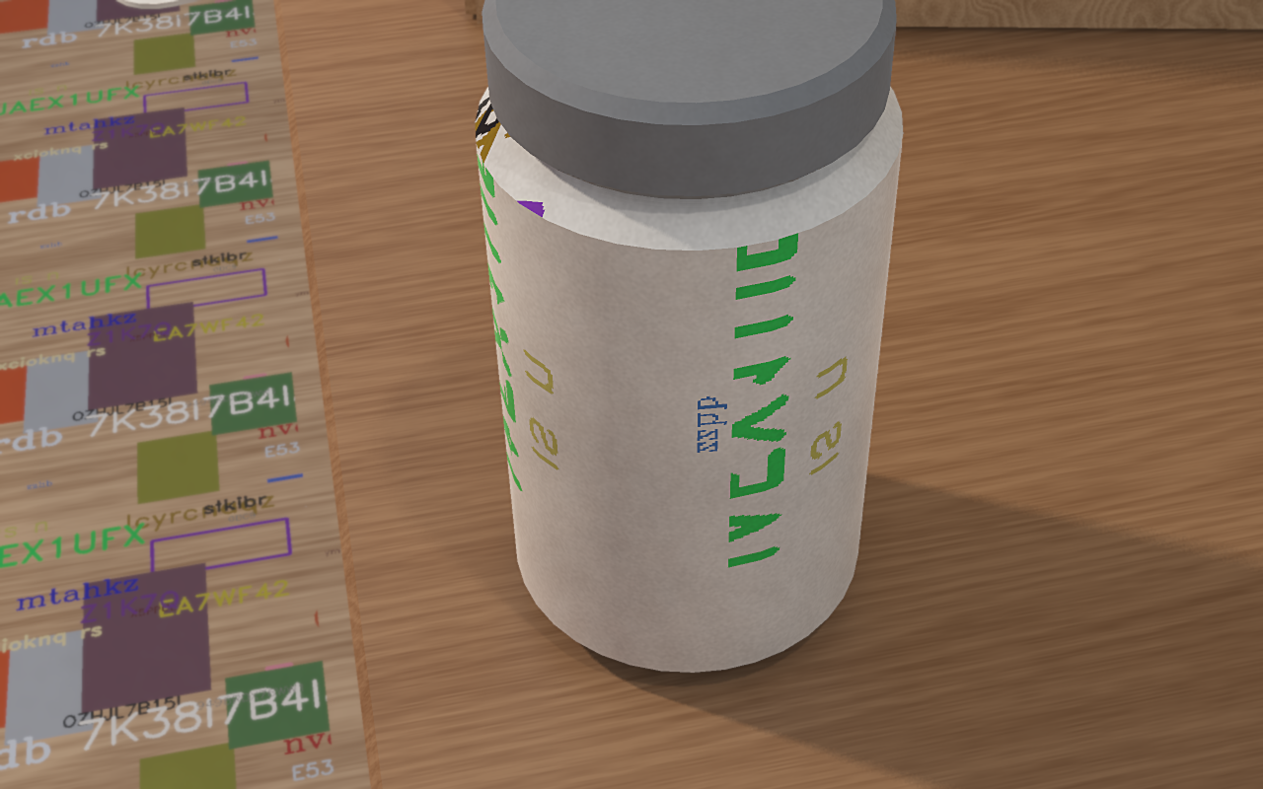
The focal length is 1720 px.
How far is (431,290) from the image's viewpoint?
1.213 ft

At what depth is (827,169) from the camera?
0.230 meters

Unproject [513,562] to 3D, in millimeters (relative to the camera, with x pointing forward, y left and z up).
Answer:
(313, 21, -31)

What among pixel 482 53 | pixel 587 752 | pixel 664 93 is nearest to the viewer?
pixel 664 93

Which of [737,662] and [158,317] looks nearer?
[737,662]

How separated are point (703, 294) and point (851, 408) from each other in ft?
0.140

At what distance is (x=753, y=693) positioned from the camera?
0.291 m

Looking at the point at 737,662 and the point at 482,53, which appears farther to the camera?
the point at 482,53

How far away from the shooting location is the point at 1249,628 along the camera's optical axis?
0.980ft

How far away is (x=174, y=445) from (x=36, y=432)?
128 millimetres

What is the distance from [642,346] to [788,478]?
3.7 centimetres

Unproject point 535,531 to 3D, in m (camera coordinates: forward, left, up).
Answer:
(0.283, 0.016, -0.022)

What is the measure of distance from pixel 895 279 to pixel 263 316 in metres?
1.329

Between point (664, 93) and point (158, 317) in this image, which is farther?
point (158, 317)

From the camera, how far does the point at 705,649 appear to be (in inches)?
11.13

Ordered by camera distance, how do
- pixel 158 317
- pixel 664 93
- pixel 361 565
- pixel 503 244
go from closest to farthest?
pixel 664 93, pixel 503 244, pixel 361 565, pixel 158 317

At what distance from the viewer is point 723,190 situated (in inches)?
8.73

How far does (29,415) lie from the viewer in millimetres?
1540

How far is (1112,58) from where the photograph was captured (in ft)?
1.411

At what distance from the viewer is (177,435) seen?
151.8 cm

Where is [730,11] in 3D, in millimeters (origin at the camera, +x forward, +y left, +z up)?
(230, -13, 51)

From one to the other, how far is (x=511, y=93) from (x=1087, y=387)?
16.3 cm

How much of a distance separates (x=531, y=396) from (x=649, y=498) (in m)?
0.024
